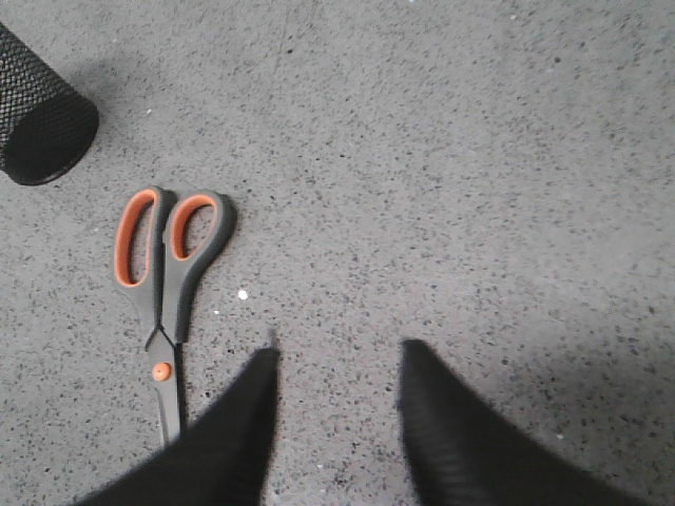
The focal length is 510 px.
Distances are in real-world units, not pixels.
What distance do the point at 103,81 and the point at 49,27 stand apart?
0.368 ft

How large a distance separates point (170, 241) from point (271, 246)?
0.203 ft

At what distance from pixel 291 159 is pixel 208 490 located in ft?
0.851

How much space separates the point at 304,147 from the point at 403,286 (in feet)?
0.374

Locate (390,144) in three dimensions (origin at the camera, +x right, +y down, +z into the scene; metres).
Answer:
(0.029, -0.057, 0.305)

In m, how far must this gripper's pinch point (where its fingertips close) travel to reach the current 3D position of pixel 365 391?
0.138

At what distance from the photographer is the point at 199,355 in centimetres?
28.3

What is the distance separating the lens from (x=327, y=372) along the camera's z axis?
258mm

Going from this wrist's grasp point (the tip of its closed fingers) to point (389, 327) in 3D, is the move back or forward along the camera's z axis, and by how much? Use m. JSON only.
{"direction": "forward", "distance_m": 0.141}

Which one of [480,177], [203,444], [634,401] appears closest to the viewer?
[203,444]

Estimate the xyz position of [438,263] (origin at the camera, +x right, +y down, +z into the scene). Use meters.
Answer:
(0.050, 0.011, 0.265)

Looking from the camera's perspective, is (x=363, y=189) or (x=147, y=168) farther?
(x=147, y=168)

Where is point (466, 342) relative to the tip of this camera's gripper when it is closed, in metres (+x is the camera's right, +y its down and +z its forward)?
(0.059, 0.016, 0.128)

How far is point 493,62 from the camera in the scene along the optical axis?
12.14 inches

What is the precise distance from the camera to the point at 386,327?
10.20 inches

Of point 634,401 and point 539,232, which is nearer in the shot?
point 634,401

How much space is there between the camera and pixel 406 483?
22.8 centimetres

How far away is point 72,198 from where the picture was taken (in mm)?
361

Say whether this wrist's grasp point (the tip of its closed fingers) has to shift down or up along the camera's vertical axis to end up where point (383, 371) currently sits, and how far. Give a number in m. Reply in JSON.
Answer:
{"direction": "down", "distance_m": 0.031}

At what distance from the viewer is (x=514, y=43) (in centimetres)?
31.0

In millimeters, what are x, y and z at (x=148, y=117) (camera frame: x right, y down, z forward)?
(-139, -90, 375)

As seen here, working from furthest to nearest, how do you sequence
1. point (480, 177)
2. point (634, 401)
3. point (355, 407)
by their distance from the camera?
point (480, 177), point (355, 407), point (634, 401)

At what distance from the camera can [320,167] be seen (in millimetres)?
313

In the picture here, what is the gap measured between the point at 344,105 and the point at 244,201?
0.287 feet

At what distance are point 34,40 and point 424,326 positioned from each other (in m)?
0.434

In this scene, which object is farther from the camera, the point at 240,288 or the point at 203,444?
the point at 240,288

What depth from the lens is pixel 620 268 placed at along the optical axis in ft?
0.784
